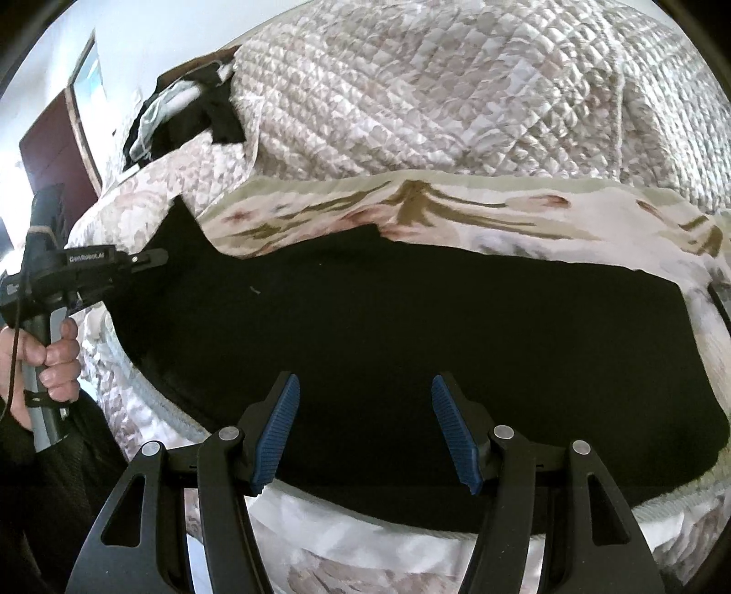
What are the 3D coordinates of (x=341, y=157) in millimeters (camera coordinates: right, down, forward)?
(-44, -303, 512)

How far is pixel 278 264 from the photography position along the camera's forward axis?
27.3cm

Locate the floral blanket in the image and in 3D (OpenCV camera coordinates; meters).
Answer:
(457, 215), at (0.114, -0.111, 0.314)

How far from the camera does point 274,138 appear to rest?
0.53m

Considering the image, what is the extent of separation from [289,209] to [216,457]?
42.9cm

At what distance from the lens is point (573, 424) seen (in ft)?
0.36

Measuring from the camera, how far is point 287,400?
0.10m

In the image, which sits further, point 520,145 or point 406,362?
point 520,145

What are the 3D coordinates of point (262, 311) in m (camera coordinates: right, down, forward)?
(-0.085, 0.004, 0.228)

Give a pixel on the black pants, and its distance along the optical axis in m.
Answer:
(411, 347), 0.173 m

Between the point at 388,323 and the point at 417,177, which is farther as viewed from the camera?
the point at 417,177

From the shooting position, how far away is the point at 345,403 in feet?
0.51

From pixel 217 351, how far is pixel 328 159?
0.47 meters

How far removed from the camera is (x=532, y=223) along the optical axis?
10.65 inches

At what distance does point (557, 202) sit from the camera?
0.967ft

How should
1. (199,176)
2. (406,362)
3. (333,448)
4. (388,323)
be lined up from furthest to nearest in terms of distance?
1. (199,176)
2. (388,323)
3. (406,362)
4. (333,448)

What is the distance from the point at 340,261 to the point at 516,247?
171 mm

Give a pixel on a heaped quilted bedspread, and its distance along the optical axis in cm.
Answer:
(457, 92), 36.9 cm

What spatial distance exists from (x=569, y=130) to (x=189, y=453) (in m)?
0.61

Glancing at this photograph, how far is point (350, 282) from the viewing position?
23.2cm
